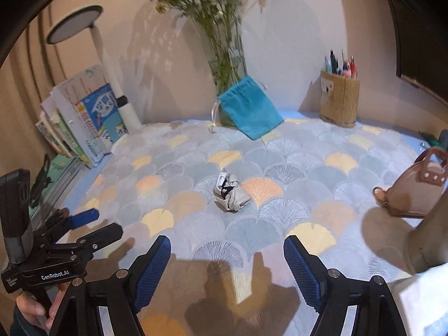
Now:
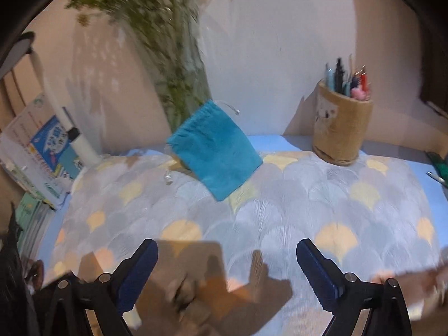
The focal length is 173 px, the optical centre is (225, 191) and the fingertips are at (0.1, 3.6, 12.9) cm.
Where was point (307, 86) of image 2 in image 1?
[314, 74]
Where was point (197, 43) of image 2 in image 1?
[241, 39]
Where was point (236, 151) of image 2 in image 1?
[265, 111]
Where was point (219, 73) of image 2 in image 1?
[252, 63]
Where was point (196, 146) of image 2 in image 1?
[238, 104]
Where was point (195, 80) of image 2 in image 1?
[239, 62]
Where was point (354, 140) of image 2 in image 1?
[348, 106]
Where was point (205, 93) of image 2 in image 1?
[245, 72]
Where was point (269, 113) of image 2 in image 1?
[288, 93]
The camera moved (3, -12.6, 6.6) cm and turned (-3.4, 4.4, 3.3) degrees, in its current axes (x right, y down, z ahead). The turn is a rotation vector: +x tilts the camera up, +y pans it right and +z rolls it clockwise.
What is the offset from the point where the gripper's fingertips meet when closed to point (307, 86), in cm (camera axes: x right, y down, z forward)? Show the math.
Same point in image 1: (314, 74)
Lens distortion: too large to triangulate
Depth: about 22.7 cm
Right of the camera: about 13.7 cm
Down from the camera: about -17.6 cm
Offset = (right, down, depth) - fingertips = (13.7, -17.6, 22.7) - (0.1, 3.6, 12.9) = (13.6, -21.2, 9.8) cm
Would the fingertips close on that exact spot? no
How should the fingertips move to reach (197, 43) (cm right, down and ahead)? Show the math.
Same point in image 1: (241, 39)
Lens distortion: too large to triangulate
Depth: about 15.9 cm
Right of the camera: about -3.6 cm
Down from the camera: about -18.9 cm
Offset = (right, down, depth) - fingertips = (-3.6, -18.9, 15.9) - (0.1, 3.6, 12.9) = (-3.7, -22.5, 3.0) cm
Would the fingertips close on that exact spot? no
